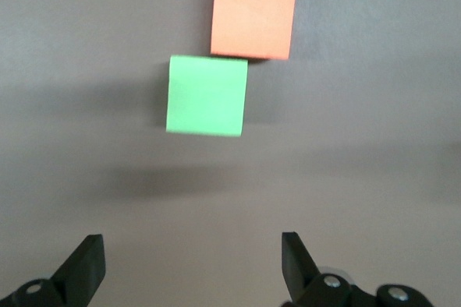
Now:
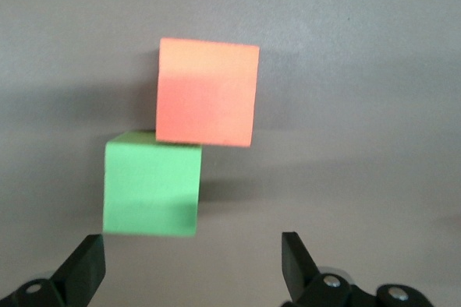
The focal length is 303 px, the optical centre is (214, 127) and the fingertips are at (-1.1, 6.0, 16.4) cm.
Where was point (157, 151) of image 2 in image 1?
[212, 63]
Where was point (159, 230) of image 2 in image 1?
[211, 129]
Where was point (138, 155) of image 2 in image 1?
[196, 66]
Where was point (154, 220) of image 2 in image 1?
[208, 121]
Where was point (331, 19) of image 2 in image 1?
out of view
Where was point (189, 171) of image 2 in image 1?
[238, 81]
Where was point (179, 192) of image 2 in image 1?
[229, 98]
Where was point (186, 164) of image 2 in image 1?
[235, 74]
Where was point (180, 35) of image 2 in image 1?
out of view
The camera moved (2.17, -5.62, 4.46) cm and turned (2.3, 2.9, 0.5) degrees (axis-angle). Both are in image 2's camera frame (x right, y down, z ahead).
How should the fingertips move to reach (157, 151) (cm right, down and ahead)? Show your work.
In image 1: (212, 63)
Lens distortion: small
Corrected for the turn = (212, 63) rotated by (-2.3, -2.9, -0.5) degrees = (196, 76)
Disparity in y = 76 - 151 = -75 px
Pixels from centre = 76 - 127 = -51 px
Depth = (focal length · move down - pixels from centre · move ahead) / disparity = (303 · (-5.62) - (-51) · 4.46) / (-75) = (-1702.86 - (-227.46)) / (-75) = -1475.4 / (-75) = 19.7 cm
Right of the camera = (x - centre x) · depth / focal length = (157 - 214) · 19.7 / 303 = -3.7 cm
Down from the camera = (y - centre y) · depth / focal length = (151 - 127) · 19.7 / 303 = 1.6 cm
Offset = (right, down, depth) - fingertips = (-3.7, 1.6, 19.7) - (-1.1, 6.0, 16.4) = (-2.6, -4.4, 3.3) cm
Between the fingers? no
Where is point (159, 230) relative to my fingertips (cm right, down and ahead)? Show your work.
In image 1: (211, 129)
Lens distortion: small
Corrected for the turn = (211, 129) rotated by (-2.3, -2.9, -0.5) degrees = (196, 141)
Disparity in y = 141 - 230 = -89 px
Pixels from centre = 141 - 127 = 14 px
Depth = (focal length · move down - pixels from centre · move ahead) / disparity = (303 · (-5.62) - 14 · 4.46) / (-89) = (-1702.86 - 62.44) / (-89) = -1765.3 / (-89) = 19.8 cm
Right of the camera = (x - centre x) · depth / focal length = (159 - 214) · 19.8 / 303 = -3.6 cm
Down from the camera = (y - centre y) · depth / focal length = (230 - 127) · 19.8 / 303 = 6.7 cm
Offset = (right, down, depth) - fingertips = (-3.6, 6.7, 19.8) - (-1.1, 6.0, 16.4) = (-2.5, 0.7, 3.4) cm
Between the fingers? no
